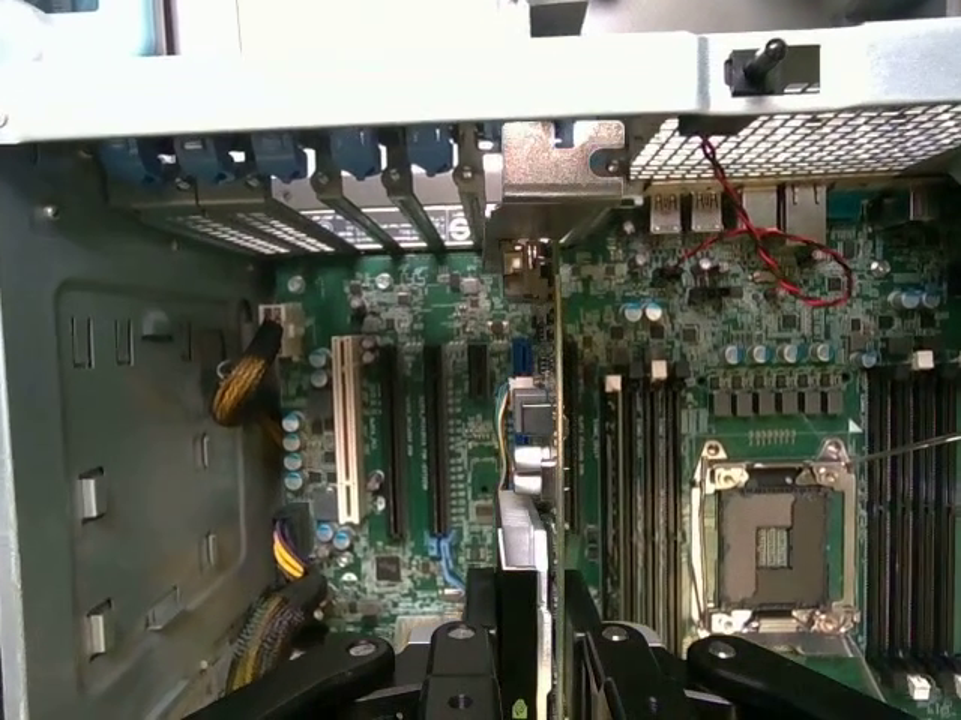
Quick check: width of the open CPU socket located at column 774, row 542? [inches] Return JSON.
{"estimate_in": 3.0}
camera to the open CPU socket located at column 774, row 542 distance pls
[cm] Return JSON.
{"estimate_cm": 27.5}
